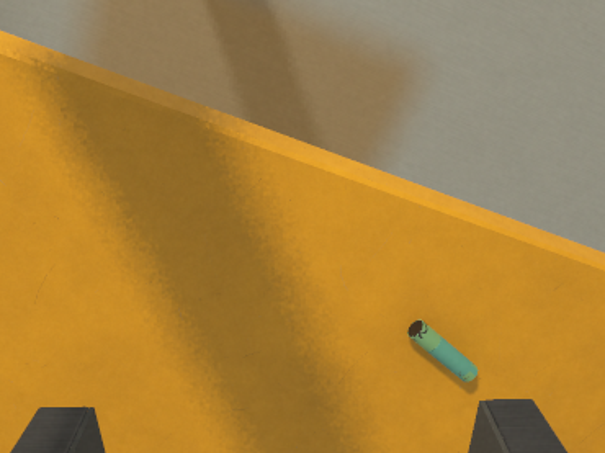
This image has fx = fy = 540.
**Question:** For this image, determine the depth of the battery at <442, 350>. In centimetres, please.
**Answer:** 26 centimetres

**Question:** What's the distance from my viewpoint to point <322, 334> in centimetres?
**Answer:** 27 centimetres

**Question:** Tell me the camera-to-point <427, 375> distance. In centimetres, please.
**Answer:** 28 centimetres

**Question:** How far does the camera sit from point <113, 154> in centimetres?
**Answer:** 22 centimetres

